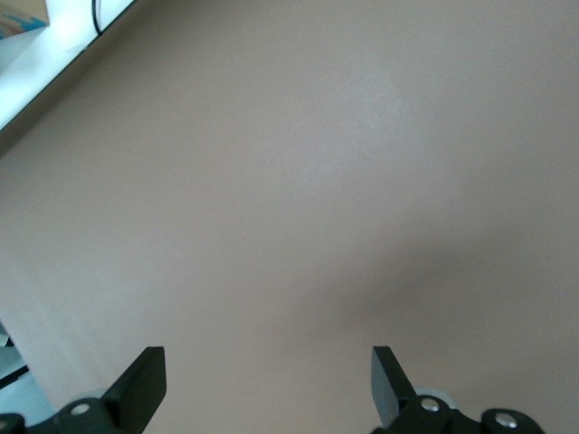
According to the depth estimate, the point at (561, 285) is 39.2 centimeters from the camera.
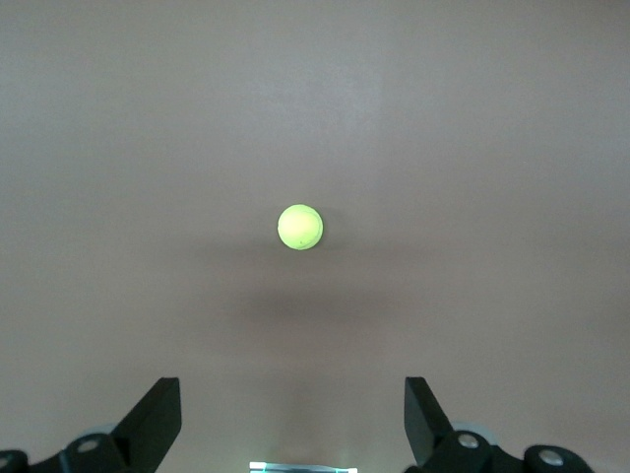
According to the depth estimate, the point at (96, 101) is 55.6 centimeters from the camera.
